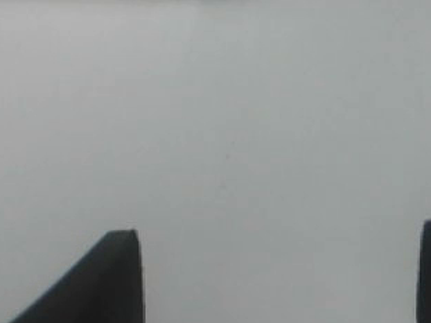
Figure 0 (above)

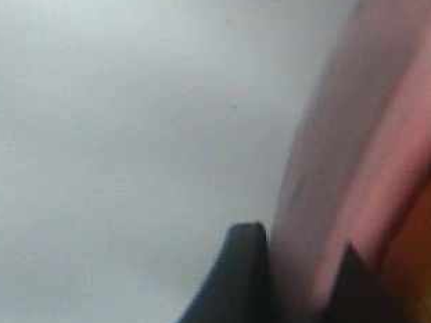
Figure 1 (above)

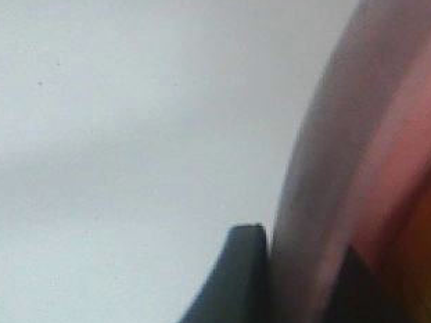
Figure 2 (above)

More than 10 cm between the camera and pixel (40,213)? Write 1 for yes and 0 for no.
1
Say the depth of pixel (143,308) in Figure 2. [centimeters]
27.5
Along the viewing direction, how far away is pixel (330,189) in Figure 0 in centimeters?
41.7
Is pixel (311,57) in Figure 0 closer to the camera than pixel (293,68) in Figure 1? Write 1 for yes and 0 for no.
0
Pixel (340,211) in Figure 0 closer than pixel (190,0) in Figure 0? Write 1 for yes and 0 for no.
1
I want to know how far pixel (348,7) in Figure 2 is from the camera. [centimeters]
22.7
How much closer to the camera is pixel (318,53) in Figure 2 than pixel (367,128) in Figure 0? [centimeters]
20.6
